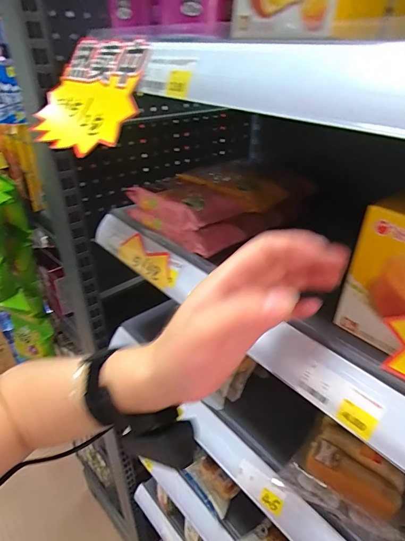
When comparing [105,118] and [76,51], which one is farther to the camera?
[76,51]

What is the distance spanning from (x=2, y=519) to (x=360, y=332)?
145.0 centimetres

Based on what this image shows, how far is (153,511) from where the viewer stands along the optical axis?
2.695 feet

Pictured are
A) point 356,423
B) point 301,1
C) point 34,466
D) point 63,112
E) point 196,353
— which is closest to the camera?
point 196,353

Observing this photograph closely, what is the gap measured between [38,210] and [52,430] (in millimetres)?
427

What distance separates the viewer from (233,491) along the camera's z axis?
572 mm

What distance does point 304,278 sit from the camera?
244 mm

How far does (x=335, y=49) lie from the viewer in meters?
0.19

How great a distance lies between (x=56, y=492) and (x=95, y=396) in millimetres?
1294

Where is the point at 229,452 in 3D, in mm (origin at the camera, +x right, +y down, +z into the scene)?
(33, 221, 422)

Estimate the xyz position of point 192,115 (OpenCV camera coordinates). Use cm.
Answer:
(-2.0, -29.6, 66.4)

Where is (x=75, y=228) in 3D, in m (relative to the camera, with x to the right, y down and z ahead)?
(-0.189, -0.063, 0.517)

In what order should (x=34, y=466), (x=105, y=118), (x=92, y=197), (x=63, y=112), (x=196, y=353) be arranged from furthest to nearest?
(x=34, y=466)
(x=92, y=197)
(x=63, y=112)
(x=105, y=118)
(x=196, y=353)

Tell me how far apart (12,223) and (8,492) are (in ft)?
3.57

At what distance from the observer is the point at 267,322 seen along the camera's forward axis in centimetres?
19.5

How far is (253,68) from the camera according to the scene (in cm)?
22.3

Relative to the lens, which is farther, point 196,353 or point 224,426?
point 224,426

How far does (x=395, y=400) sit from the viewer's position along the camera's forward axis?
0.778 ft

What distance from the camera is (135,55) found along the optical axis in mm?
307

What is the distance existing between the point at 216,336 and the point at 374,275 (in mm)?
137

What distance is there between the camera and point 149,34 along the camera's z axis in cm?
30.5

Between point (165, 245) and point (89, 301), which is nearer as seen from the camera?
point (165, 245)

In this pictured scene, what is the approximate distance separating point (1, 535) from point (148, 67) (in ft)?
4.92
